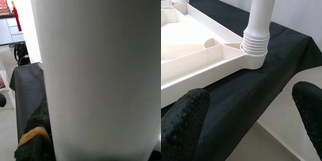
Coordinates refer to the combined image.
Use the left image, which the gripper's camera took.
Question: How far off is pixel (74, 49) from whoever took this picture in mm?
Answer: 45 millimeters

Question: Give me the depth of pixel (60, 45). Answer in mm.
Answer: 46 millimeters

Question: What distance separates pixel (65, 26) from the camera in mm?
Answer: 43 millimeters

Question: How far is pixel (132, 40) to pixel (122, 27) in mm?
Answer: 5 millimeters

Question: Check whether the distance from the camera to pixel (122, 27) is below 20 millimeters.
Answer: no

